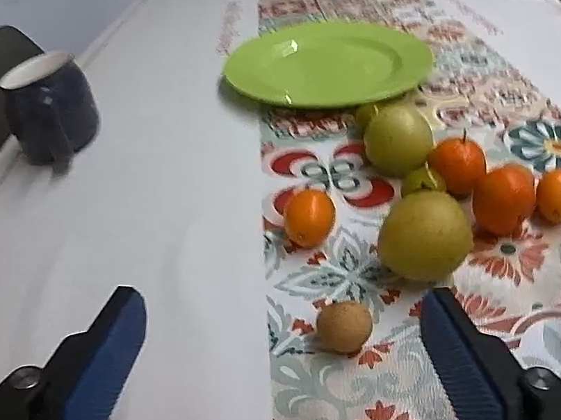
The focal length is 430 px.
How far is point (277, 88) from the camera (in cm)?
40.4
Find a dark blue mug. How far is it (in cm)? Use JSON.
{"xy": [49, 101], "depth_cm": 31.6}
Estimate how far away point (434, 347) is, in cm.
10.6
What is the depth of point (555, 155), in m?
0.293
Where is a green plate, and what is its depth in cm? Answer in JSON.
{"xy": [315, 64], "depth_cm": 44.7}
